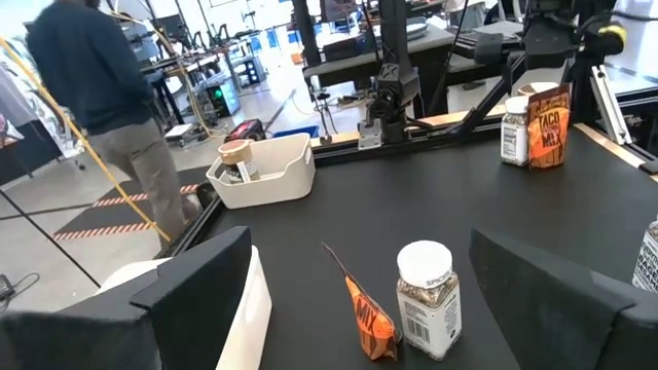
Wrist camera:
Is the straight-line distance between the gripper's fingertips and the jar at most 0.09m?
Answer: No
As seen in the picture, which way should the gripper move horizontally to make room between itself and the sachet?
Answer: Left
